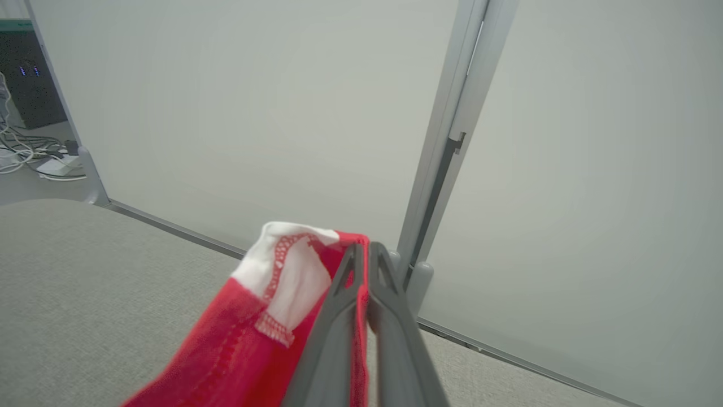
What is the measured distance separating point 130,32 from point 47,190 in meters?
0.819

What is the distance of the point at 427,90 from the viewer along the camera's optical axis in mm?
421

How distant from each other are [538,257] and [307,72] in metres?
0.511

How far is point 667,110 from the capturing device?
1.067 ft

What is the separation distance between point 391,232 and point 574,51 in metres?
0.389

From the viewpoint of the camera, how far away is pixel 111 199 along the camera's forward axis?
0.921m

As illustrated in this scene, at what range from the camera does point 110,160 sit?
814 millimetres

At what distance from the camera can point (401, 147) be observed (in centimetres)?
48.0

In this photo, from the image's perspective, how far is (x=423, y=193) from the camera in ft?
1.670

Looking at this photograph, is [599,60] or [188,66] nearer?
[599,60]

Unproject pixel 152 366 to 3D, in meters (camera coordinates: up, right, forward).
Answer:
(-0.107, -0.158, 0.207)

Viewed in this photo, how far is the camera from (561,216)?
1.424ft

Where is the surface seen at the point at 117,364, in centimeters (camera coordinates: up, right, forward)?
(-10.5, -18.4, 20.4)

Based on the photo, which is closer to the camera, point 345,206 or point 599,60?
point 599,60

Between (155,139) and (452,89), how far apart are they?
71.5 centimetres

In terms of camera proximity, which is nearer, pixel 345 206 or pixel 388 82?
pixel 388 82

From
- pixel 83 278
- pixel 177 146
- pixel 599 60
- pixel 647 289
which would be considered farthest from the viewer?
pixel 177 146

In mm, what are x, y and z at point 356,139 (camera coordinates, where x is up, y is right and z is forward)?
(156, -7, 503)

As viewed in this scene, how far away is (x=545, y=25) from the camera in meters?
0.335

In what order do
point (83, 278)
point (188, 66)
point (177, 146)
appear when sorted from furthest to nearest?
1. point (177, 146)
2. point (188, 66)
3. point (83, 278)

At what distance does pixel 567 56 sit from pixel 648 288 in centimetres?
38.6

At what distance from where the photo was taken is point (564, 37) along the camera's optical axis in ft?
1.093

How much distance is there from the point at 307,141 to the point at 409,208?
0.776ft
